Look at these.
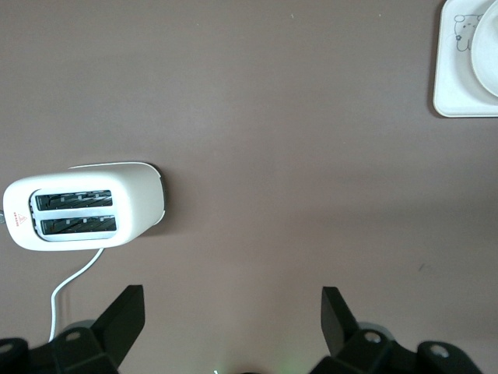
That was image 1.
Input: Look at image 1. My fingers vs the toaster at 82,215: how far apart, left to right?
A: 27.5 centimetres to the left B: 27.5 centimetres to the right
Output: A
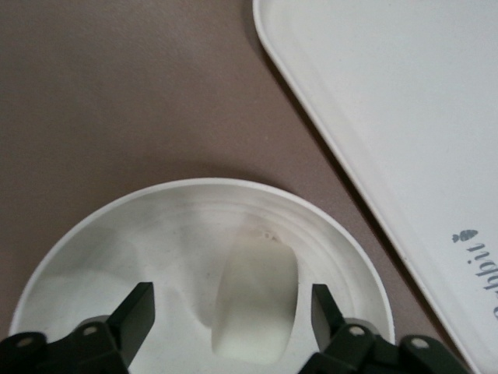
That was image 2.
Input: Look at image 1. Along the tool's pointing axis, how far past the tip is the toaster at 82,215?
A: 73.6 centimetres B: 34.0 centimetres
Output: B
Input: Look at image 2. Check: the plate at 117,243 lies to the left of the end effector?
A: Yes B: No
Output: A
